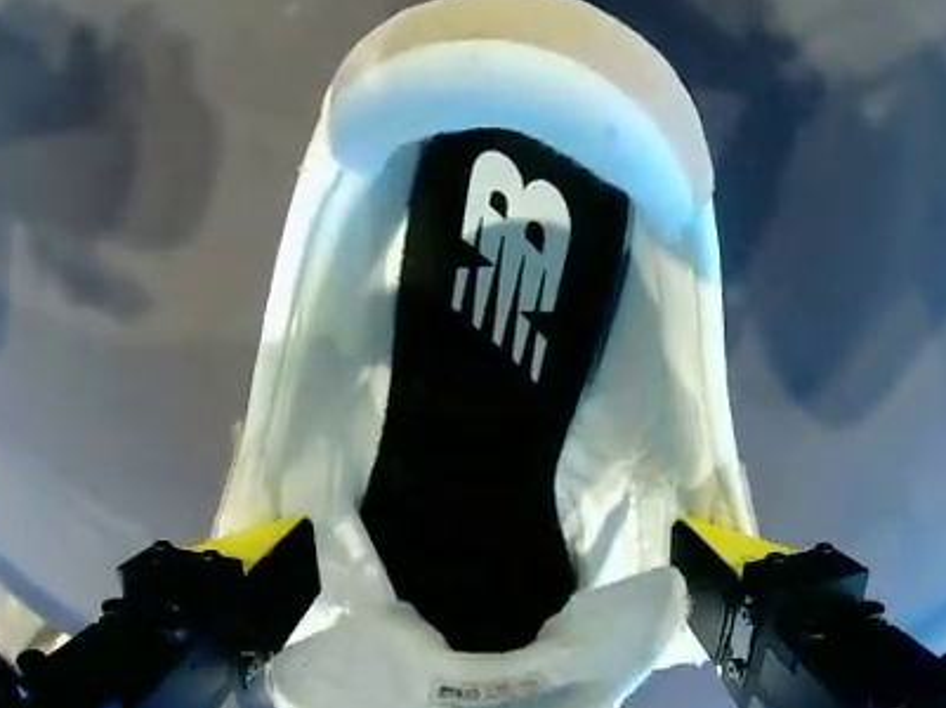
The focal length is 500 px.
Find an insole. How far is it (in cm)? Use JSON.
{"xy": [513, 270], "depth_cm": 12.9}
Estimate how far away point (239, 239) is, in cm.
16.9
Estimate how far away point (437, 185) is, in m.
0.124
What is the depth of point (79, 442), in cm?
21.2
